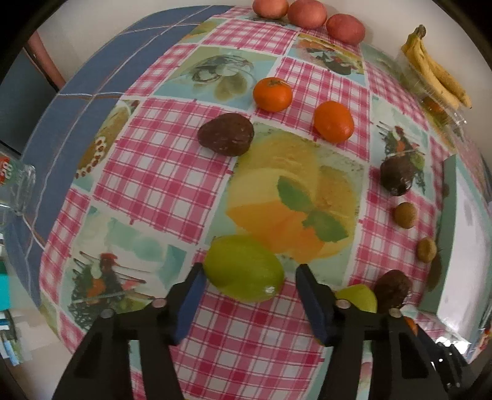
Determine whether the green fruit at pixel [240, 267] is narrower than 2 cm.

No.

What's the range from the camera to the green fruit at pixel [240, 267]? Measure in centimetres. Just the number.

10.1

